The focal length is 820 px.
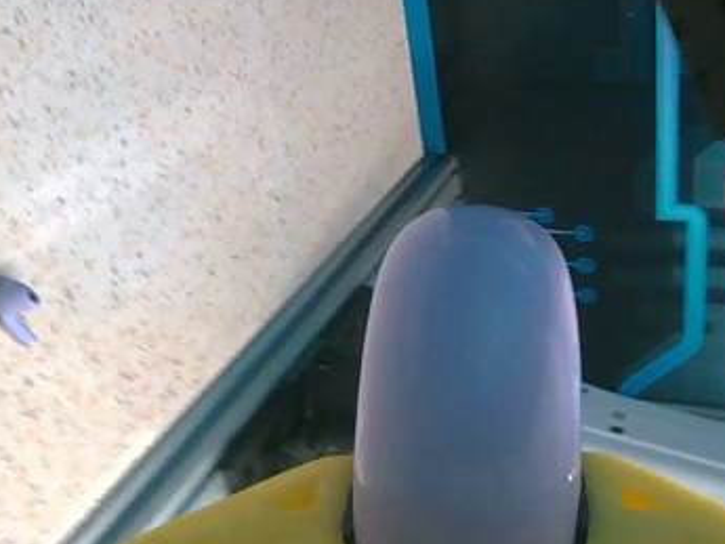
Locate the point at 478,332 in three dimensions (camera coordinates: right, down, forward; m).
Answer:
(0.010, 0.005, 0.069)

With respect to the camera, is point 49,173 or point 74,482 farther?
point 74,482

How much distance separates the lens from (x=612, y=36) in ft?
2.212

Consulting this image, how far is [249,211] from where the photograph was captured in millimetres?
504

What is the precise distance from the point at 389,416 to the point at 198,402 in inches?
16.82

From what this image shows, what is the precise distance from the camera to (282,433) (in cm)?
53.8

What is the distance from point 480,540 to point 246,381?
46.5 cm

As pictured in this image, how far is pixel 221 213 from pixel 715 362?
1.804 feet

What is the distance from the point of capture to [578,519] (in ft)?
0.238

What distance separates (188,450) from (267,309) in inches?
3.95

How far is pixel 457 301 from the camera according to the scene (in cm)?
7.1

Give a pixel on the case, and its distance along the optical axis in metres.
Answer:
(469, 419), 0.067 metres

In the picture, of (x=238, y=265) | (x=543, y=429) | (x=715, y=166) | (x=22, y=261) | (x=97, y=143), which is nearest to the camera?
(x=543, y=429)

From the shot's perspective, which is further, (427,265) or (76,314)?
(76,314)

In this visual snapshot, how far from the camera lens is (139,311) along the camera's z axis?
1.413 feet

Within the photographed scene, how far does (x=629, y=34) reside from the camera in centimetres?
66.8

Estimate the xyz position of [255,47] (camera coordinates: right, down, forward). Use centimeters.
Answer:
(-6.4, -13.5, 49.3)

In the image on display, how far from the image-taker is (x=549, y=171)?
0.767 metres
